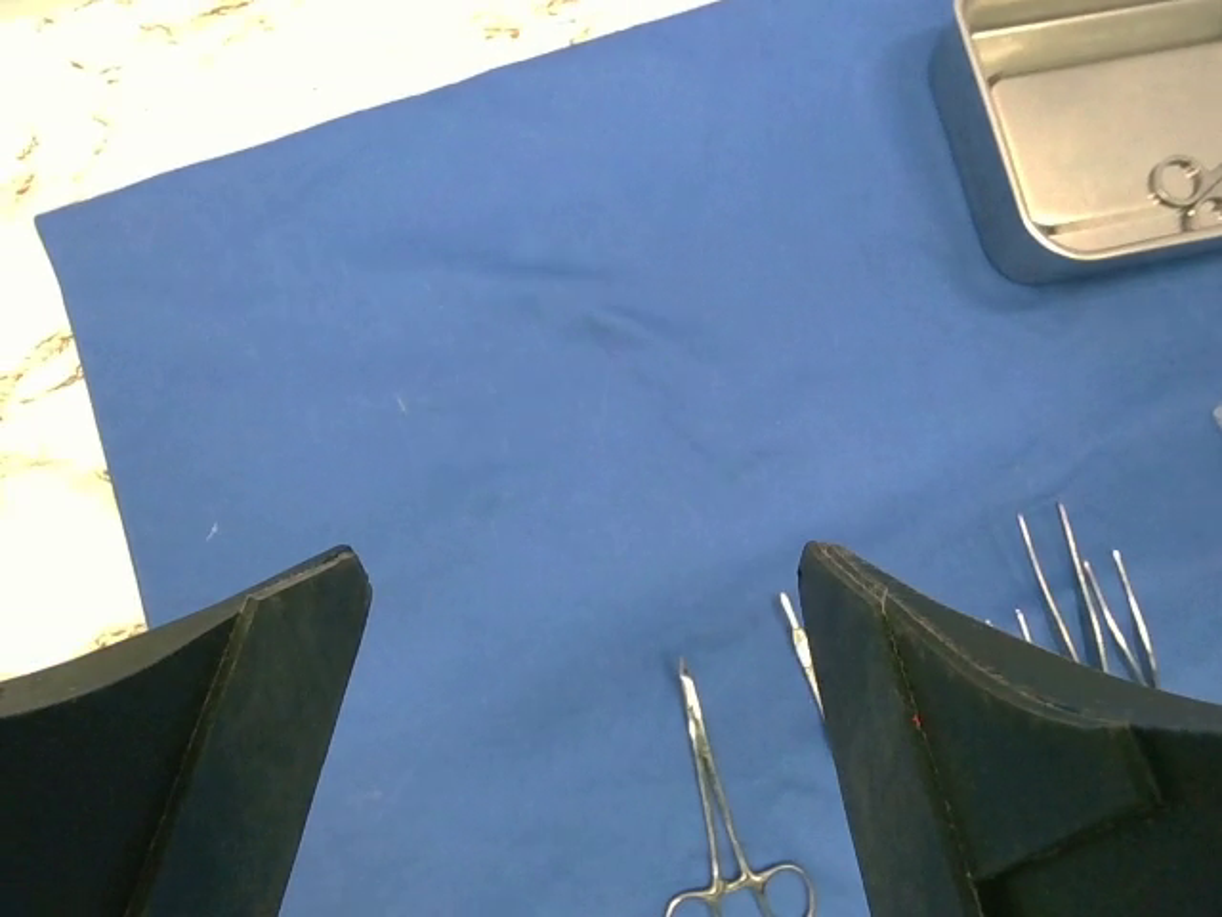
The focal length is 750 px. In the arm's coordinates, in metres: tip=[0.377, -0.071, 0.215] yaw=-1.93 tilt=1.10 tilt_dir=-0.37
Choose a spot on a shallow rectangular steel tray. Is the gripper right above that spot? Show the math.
Shallow rectangular steel tray: pixel (1079, 106)
Spot straight below the gripper: (590, 603)
Error right in the image ~ 0.256 m
Error up in the image ~ 0.256 m
Image right, in the arm's axes = (cos(yaw), sin(yaw)) = (cos(-1.93), sin(-1.93)) = (-0.352, -0.936)
Image up, in the arm's axes = (-sin(yaw), cos(yaw)) = (0.936, -0.352)
Move = error right * image right + error up * image up = 0.256 * (-0.352, -0.936) + 0.256 * (0.936, -0.352) = (0.150, -0.330) m
Goal = tip + move = (0.377, -0.071) + (0.150, -0.330) = (0.527, -0.401) m
Length of the move = sqrt(0.150**2 + (-0.330)**2) = 0.362 m
Lined up (within 0.02 m)? 0.362 >= 0.02, so no
